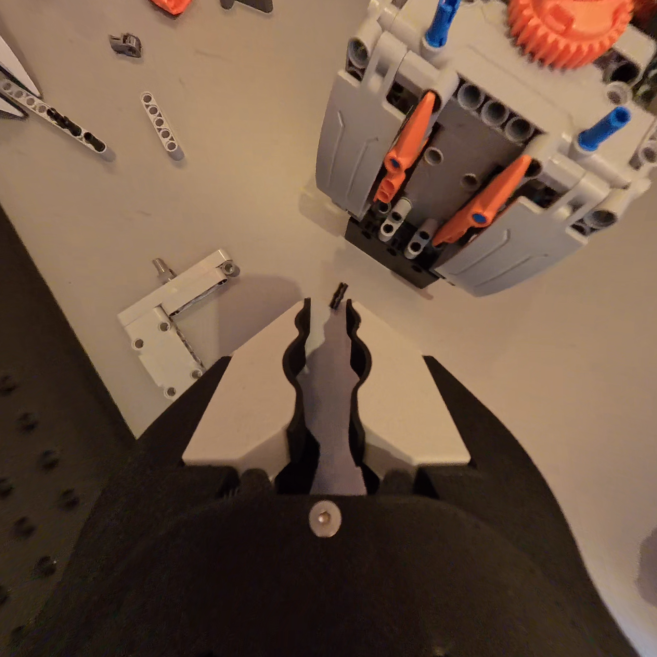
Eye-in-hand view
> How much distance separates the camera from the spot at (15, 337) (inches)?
5.5 in
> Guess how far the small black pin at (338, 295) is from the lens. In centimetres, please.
16.2 cm
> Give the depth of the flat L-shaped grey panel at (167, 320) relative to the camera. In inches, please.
6.1 in
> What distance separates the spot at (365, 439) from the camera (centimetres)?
7.0 cm
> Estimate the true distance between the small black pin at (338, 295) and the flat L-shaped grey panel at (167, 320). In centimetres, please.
9.8 cm
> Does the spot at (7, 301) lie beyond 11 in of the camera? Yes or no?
no
